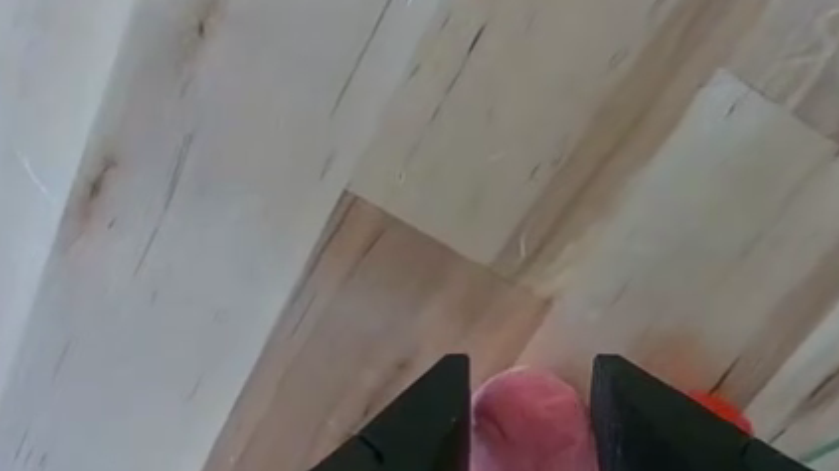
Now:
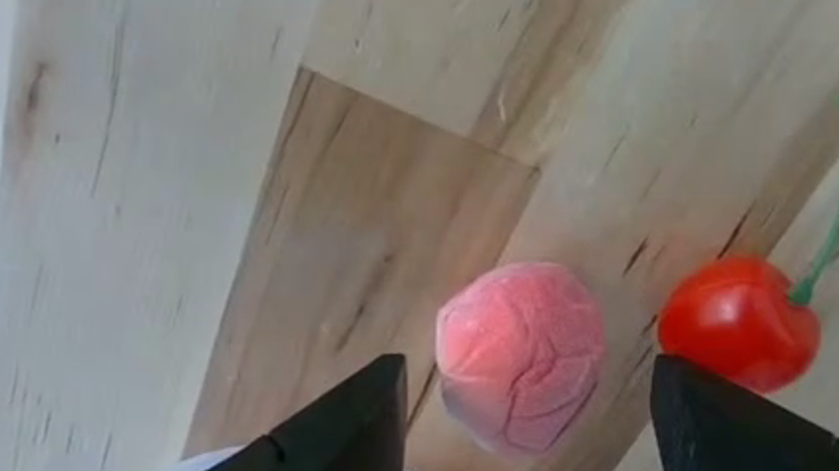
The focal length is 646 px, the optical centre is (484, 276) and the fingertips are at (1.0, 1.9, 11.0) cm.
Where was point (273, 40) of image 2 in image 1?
[324, 164]
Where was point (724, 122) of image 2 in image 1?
[722, 279]
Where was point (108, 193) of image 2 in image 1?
[148, 278]
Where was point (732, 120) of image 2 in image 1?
[729, 278]
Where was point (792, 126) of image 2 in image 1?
[782, 289]
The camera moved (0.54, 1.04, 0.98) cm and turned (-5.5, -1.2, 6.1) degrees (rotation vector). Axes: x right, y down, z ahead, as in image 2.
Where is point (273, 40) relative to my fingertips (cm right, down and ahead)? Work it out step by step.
In image 1: (324, 164)
Lens distortion: small
Without the rotation = (324, 164) rotated by (5.5, 1.2, -6.1) degrees = (321, 117)
Parallax in y = 117 - 40 = 77 px
Pixels from centre = 117 - 276 = -159 px
Depth = (focal length * move down - pixels from centre * move ahead) / parallax = (646 * 1.04 - (-159) * 0.98) / 77 = (671.84 - (-155.82)) / 77 = 827.66 / 77 = 10.7 cm
Right of the camera = (x - centre x) * depth / focal length = (273 - 484) * 10.7 / 646 = -3.5 cm
Down from the camera = (y - centre y) * depth / focal length = (40 - 276) * 10.7 / 646 = -3.9 cm
From the fingertips = (right, down, depth) - fingertips = (-3.5, -3.9, 10.7) - (1.0, 1.9, 11.0) = (-4.5, -5.8, -0.3) cm
Between the fingers? no
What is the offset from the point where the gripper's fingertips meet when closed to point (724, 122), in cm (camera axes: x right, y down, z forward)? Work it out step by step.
In image 1: (722, 279)
Lens distortion: small
Without the rotation = (722, 279) rotated by (5.5, 1.2, -6.1) degrees = (735, 190)
Parallax in y = 190 - 122 = 68 px
Pixels from centre = 190 - 276 = -86 px
Depth = (focal length * move down - pixels from centre * move ahead) / parallax = (646 * 1.04 - (-86) * 0.98) / 68 = (671.84 - (-84.28)) / 68 = 756.12 / 68 = 11.1 cm
Right of the camera = (x - centre x) * depth / focal length = (724 - 484) * 11.1 / 646 = 4.1 cm
Down from the camera = (y - centre y) * depth / focal length = (122 - 276) * 11.1 / 646 = -2.6 cm
From the fingertips = (right, down, depth) - fingertips = (4.1, -2.6, 11.1) - (1.0, 1.9, 11.0) = (3.1, -4.5, 0.1) cm
Between the fingers? no
